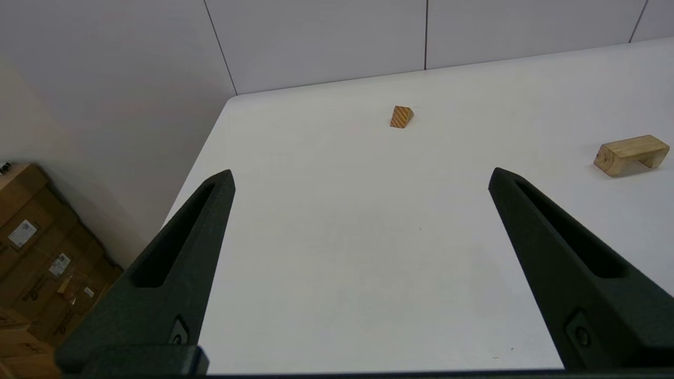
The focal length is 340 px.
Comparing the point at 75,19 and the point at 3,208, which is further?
the point at 3,208

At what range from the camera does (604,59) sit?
64.0 centimetres

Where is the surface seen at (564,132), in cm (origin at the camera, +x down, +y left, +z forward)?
(-8.8, -31.8, 48.1)

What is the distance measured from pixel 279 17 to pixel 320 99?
0.17m

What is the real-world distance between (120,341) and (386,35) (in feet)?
2.27

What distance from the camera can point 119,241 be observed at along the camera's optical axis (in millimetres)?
1117

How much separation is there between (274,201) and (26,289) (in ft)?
2.87

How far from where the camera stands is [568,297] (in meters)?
0.08

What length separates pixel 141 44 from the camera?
0.66m

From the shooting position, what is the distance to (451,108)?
0.57 metres

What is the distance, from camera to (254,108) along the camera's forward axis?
664 millimetres

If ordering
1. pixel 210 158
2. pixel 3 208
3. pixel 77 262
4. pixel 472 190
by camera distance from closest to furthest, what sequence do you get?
pixel 472 190
pixel 210 158
pixel 3 208
pixel 77 262

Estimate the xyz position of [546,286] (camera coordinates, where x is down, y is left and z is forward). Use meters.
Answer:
(0.025, -0.055, 0.091)

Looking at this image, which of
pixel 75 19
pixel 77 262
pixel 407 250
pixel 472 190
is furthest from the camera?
pixel 77 262

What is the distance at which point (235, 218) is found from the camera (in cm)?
43.0

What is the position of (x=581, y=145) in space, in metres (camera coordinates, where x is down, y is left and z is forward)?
(-0.066, -0.324, 0.456)

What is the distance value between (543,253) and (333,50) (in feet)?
2.16

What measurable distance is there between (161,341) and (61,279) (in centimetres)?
121.4

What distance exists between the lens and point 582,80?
1.935ft

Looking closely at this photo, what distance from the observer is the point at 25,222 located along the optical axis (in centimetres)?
86.9

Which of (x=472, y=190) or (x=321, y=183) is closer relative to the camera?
(x=472, y=190)

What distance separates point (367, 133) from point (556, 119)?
286 mm

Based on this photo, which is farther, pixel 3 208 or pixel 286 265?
pixel 3 208
